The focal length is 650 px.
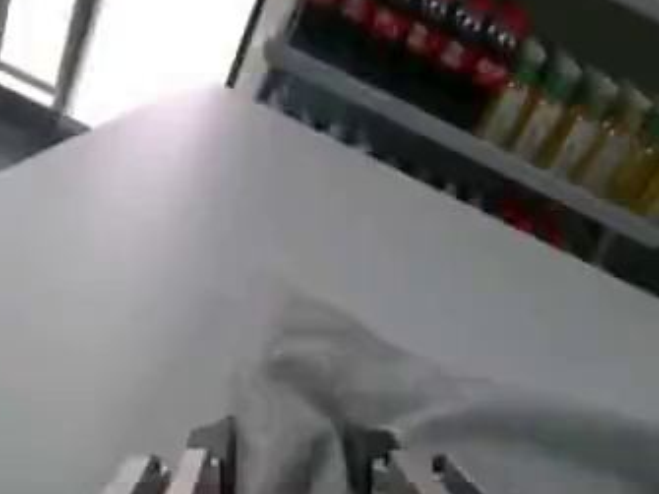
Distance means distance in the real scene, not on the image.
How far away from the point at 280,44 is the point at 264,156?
902 millimetres

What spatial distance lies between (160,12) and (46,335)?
75.65 inches

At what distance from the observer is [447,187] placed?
1.51 meters

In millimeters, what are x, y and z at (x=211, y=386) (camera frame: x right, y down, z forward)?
(-47, 56, 253)

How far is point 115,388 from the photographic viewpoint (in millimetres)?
227

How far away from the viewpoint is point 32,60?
207.6 centimetres

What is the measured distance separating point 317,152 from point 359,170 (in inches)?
1.57

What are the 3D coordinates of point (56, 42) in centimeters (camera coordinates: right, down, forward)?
(-88.3, -66.0, 203.8)

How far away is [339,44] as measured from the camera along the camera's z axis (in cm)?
134.7

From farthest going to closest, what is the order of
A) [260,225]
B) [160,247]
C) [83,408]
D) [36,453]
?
[260,225] → [160,247] → [83,408] → [36,453]

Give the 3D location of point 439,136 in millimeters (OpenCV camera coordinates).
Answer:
(217, -220, 1361)

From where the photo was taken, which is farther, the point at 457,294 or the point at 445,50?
the point at 445,50

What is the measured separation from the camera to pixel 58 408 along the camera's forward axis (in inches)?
8.15

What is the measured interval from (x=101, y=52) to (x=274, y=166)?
1756 mm

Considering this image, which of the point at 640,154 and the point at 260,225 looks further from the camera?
the point at 640,154

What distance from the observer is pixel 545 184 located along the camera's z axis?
135.4cm

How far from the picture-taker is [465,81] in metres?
1.33

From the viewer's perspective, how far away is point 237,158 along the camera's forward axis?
1.584ft

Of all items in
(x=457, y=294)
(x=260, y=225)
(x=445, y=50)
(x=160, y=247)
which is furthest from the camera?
(x=445, y=50)

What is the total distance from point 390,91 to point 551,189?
0.38 meters

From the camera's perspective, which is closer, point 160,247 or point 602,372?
point 160,247

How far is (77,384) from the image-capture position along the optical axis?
0.22m

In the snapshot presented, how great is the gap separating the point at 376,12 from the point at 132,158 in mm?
999
